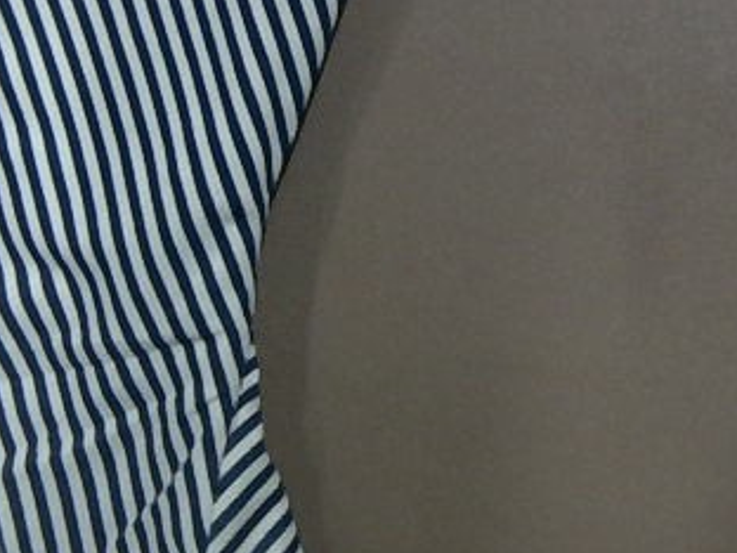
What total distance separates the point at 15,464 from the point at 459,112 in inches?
5.62

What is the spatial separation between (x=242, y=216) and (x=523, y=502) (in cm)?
10.2

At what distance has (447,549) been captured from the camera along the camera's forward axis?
28.0 cm

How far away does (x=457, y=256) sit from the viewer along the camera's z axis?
28.2 cm

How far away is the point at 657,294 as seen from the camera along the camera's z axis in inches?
10.79

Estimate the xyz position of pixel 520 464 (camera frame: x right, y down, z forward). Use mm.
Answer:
(39, 48, 278)

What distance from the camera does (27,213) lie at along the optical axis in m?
0.290

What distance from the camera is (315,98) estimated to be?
0.290 m

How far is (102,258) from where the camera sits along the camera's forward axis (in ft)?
0.926

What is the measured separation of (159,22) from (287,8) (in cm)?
3.4

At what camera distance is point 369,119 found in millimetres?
287

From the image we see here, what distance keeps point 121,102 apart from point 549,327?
4.91 inches

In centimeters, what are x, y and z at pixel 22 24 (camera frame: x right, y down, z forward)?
(-9.0, -6.6, 29.7)

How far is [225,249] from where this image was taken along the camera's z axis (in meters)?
0.280

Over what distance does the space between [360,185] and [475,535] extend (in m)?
0.095

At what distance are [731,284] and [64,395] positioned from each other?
0.172 m

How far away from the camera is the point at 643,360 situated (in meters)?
0.274

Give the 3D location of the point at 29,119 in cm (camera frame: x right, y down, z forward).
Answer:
(-8.7, -4.1, 29.4)
